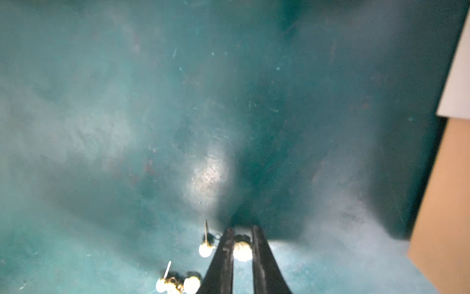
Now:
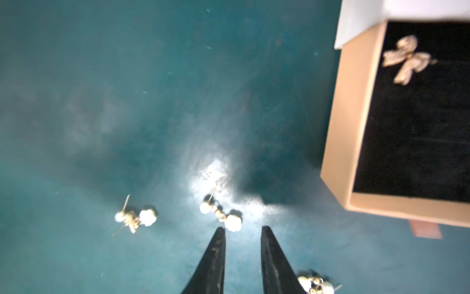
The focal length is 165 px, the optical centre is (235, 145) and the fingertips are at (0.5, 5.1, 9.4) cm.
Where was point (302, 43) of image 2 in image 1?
[394, 106]
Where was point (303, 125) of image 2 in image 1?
[387, 194]
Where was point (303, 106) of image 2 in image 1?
[389, 176]
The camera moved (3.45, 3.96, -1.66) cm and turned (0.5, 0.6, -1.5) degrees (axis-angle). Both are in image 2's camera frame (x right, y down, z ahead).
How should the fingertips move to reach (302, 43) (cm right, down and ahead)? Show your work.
In image 1: (394, 106)
Lens distortion: small
Corrected for the turn = (394, 106) rotated by (-0.5, -0.6, 1.5) degrees = (391, 112)
Disparity in x = 391 − 302 = 89 px
Pixels from centre = 391 − 235 = 156 px
Depth = (focal length × move right − pixels from centre × move ahead) ÷ disparity = (165 × 3.45 − 156 × (-1.66)) ÷ 89 = (569.25 − (-258.96)) ÷ 89 = 828.21 ÷ 89 = 9.3 cm
Right of the camera ≈ 3.8 cm
Down from the camera ≈ -5.4 cm
Offset = (right, down, depth) − fingertips = (3.8, -5.4, 9.3) − (0.5, 5.1, 9.4) = (3.3, -10.5, -0.1) cm
Would the fingertips close on that exact spot? no
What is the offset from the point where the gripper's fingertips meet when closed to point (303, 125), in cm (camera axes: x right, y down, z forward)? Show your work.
In image 1: (387, 194)
Lens distortion: small
Corrected for the turn = (387, 194) rotated by (-0.5, -0.6, 1.5) degrees = (383, 199)
Disparity in x = 383 − 303 = 80 px
Pixels from centre = 383 − 235 = 148 px
Depth = (focal length × move right − pixels from centre × move ahead) ÷ disparity = (165 × 3.45 − 148 × (-1.66)) ÷ 80 = (569.25 − (-245.68)) ÷ 80 = 814.93 ÷ 80 = 10.2 cm
Right of the camera = (x − centre x) × depth ÷ focal length = (303 − 235) × 10.2 ÷ 165 = 4.2 cm
Down from the camera = (y − centre y) × depth ÷ focal length = (125 − 145) × 10.2 ÷ 165 = -1.2 cm
Offset = (right, down, depth) − fingertips = (4.2, -1.2, 10.2) − (0.5, 5.1, 9.4) = (3.7, -6.3, 0.8) cm
Would the fingertips close on that exact spot? no
